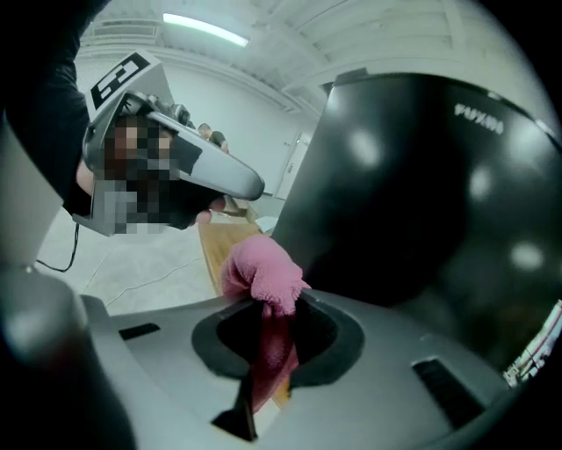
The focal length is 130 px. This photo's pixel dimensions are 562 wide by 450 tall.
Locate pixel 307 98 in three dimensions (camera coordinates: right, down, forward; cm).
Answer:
(60.9, -254.5, 214.0)

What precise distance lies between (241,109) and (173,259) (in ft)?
10.10

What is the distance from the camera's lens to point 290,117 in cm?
287.4

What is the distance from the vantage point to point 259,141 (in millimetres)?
2914

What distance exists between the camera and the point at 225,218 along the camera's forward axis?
2299 millimetres

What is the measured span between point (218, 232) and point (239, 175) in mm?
457

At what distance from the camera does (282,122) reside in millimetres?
2882

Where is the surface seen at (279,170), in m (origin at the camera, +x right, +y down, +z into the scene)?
(0.035, -1.447, 3.581)

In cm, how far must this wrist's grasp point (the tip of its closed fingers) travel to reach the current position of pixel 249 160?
340.2

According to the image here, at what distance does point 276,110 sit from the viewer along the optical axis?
2642 mm

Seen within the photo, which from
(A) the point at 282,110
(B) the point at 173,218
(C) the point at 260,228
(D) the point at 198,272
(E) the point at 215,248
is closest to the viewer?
(B) the point at 173,218

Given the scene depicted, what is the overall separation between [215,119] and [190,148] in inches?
126.69

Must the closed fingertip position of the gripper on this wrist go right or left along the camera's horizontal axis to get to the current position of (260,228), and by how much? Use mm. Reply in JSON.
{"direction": "left", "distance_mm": 79}

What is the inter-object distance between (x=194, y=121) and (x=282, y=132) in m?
2.06

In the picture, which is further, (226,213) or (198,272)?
(226,213)

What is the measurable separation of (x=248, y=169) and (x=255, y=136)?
336.8 cm

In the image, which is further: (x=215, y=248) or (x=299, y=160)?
(x=299, y=160)

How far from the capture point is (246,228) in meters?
0.61

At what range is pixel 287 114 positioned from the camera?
281.2 cm

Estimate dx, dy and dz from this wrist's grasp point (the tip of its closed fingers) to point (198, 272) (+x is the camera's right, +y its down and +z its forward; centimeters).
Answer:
(-79.1, 45.5, 105.0)

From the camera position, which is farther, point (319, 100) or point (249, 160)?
point (249, 160)

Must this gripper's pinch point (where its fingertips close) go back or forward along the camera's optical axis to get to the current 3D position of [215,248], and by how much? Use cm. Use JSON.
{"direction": "forward", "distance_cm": 30.7}

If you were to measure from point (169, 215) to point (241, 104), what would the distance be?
3.38 m

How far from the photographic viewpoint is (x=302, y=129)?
3.19m

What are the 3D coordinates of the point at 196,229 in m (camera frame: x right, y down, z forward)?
(-1.163, 0.115, 1.710)

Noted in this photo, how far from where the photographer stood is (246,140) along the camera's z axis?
2.75 meters

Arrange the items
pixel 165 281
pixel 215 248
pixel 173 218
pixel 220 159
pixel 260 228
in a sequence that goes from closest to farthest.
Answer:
1. pixel 220 159
2. pixel 173 218
3. pixel 215 248
4. pixel 260 228
5. pixel 165 281
